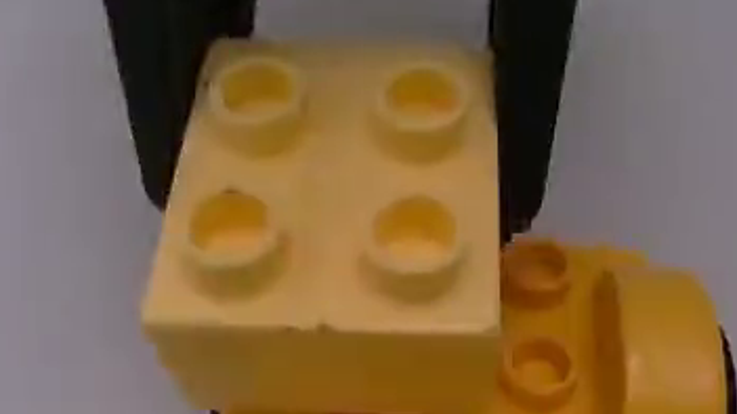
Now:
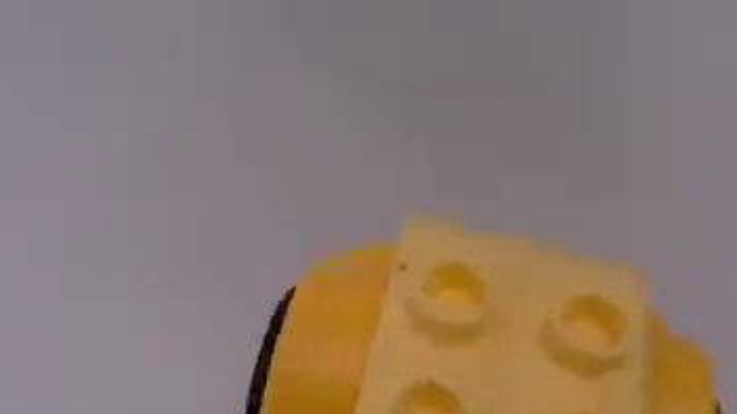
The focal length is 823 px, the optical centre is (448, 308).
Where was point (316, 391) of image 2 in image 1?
moved
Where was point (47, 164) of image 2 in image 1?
out of view
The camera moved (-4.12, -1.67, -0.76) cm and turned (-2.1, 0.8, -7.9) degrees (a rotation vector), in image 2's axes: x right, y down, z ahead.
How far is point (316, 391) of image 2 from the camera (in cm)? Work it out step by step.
In image 1: it moved, so can't triangulate
Depth ≈ 9.6 cm
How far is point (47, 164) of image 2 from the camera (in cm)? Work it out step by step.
In image 1: out of view, so can't triangulate
Depth ≈ 15.3 cm
